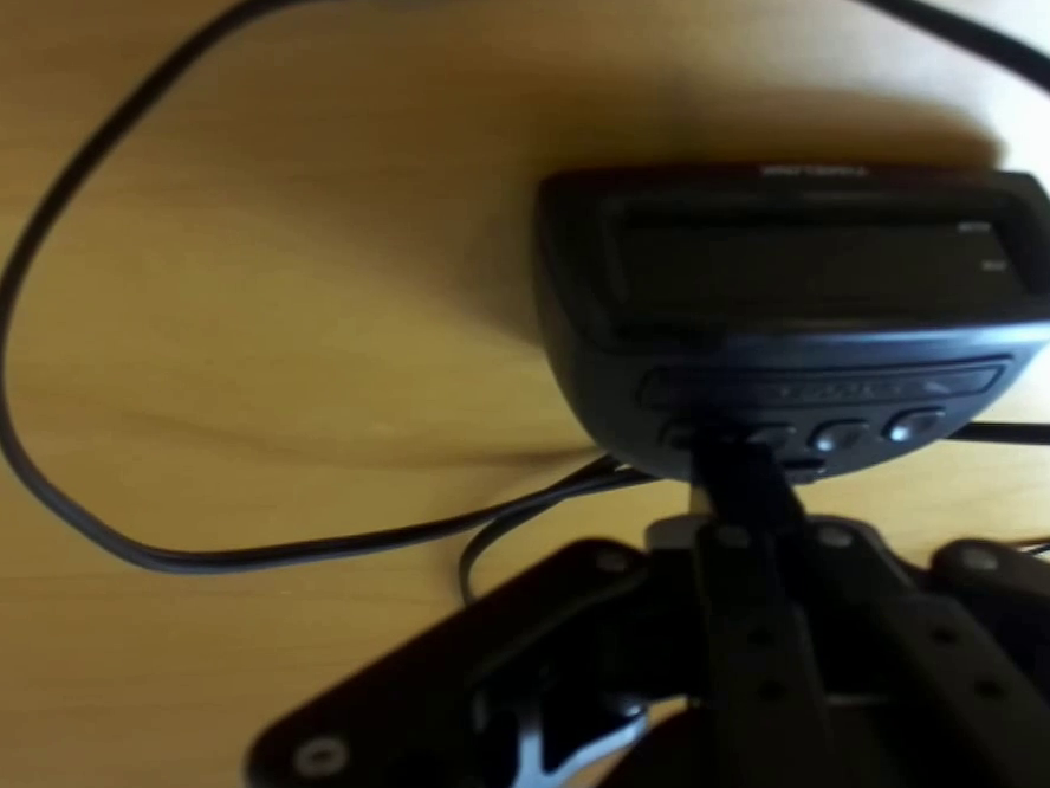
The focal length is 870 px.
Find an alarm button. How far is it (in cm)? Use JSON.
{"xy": [913, 422], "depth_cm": 15.9}
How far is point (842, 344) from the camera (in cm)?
14.1
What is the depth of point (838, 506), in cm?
26.2
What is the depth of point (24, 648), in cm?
25.8
